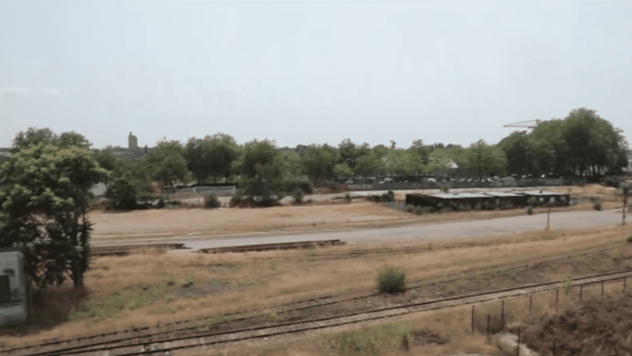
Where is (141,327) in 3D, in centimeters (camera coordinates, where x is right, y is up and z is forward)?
(-734, -630, 1716)

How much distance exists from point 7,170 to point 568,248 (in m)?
36.0

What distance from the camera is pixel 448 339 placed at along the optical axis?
1565 cm

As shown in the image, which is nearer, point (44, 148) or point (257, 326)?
point (257, 326)

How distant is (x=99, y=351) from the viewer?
49.2 feet

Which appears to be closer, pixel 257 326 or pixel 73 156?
pixel 257 326

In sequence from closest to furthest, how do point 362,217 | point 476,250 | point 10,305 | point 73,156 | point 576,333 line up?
point 576,333, point 10,305, point 73,156, point 476,250, point 362,217

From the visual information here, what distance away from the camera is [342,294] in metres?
21.0

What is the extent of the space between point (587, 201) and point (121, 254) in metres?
64.5

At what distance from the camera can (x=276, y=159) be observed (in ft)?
219

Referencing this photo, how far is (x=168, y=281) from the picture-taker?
2373cm

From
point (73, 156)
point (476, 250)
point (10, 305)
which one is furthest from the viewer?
point (476, 250)

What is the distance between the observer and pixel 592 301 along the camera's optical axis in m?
17.0

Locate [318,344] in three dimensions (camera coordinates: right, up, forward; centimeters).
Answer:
(11, -620, 1514)

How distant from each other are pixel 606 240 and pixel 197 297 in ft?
104

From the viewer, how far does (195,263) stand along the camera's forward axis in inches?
1107

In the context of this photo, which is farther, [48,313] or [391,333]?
[48,313]

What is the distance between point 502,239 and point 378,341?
82.6 feet

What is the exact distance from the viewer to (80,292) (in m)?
21.3

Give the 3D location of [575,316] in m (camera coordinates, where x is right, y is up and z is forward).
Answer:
(10.01, -5.31, 15.69)

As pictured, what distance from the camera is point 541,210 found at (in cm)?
5338

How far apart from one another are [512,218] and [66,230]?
1755 inches

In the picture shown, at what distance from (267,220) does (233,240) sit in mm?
13302
